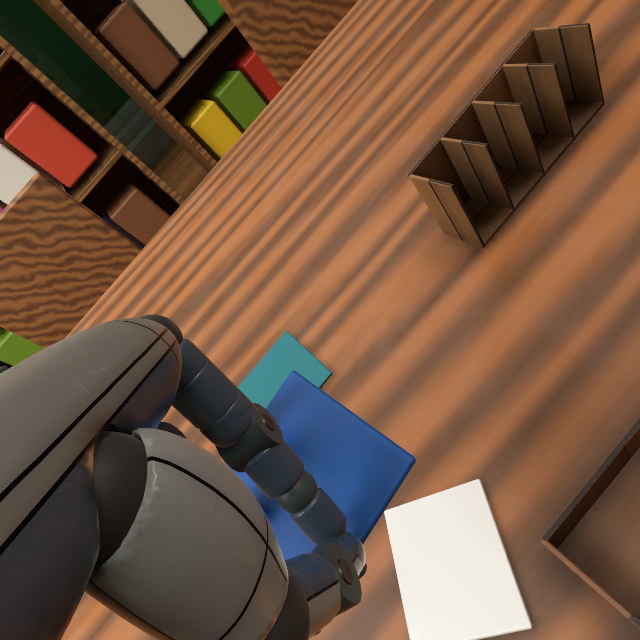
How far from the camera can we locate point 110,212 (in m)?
2.205

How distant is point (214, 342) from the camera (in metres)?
0.543

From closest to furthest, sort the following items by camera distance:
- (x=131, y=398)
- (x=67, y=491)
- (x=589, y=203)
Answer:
(x=67, y=491) < (x=131, y=398) < (x=589, y=203)

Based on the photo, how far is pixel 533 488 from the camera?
0.880 feet

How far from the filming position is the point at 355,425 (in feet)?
0.590

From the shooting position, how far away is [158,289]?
71.0cm

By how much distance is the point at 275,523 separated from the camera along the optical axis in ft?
0.588

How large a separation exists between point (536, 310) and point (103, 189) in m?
2.521

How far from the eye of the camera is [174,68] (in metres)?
2.047

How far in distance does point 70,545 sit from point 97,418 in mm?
22

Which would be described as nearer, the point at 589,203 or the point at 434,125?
the point at 589,203

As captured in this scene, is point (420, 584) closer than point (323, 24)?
Yes

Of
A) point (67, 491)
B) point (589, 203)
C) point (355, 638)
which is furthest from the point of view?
point (589, 203)

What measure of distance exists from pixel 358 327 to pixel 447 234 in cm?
11.7

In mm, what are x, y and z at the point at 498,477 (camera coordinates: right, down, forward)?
(112, 98, 282)

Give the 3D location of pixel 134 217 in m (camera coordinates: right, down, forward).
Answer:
(-0.910, -0.503, 2.216)

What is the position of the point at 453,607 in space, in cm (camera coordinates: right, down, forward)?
(7.6, 16.4, 25.8)

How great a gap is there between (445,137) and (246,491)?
356 mm

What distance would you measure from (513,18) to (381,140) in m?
0.203

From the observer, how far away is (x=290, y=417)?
0.665ft

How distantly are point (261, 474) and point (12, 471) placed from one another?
8.7cm

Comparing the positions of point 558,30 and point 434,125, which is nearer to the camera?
point 558,30

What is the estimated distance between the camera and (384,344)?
390mm
